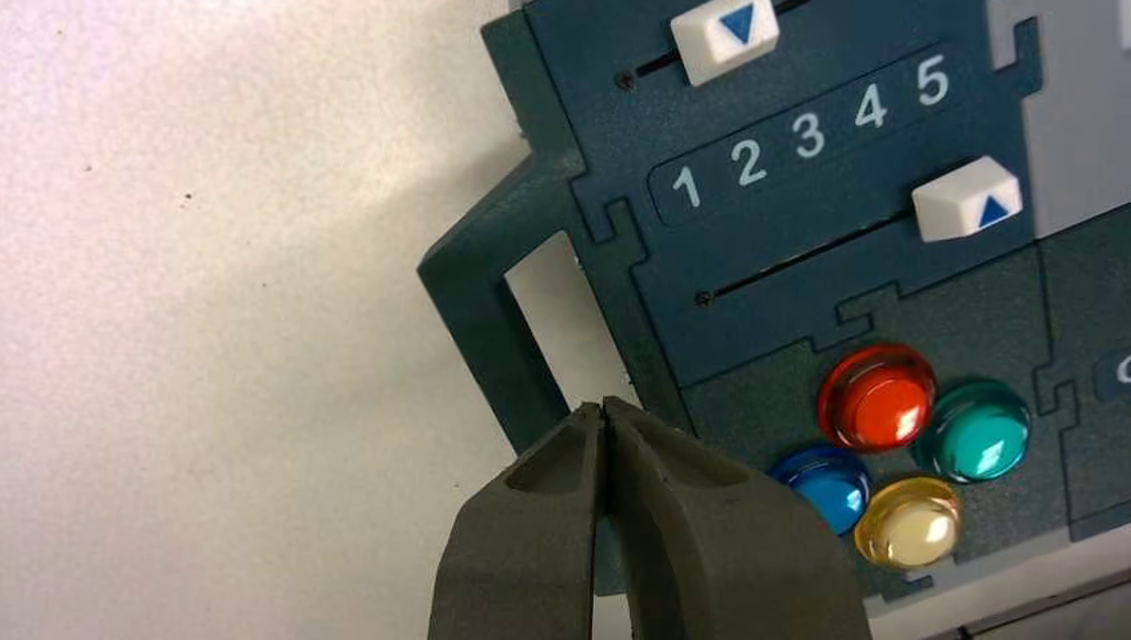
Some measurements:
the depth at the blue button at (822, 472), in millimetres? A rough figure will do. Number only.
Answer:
161
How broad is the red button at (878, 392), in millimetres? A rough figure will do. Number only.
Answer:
29
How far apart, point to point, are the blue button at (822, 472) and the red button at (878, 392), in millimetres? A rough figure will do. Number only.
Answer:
28
